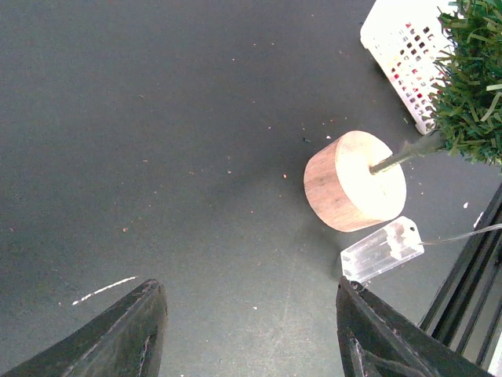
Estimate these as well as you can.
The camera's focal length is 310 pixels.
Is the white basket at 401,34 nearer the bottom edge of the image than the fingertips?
No.
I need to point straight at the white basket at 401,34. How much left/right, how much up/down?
19.3 cm to the right and 8.3 cm up, roughly.
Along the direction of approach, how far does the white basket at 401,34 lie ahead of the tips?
About 38.2 cm.
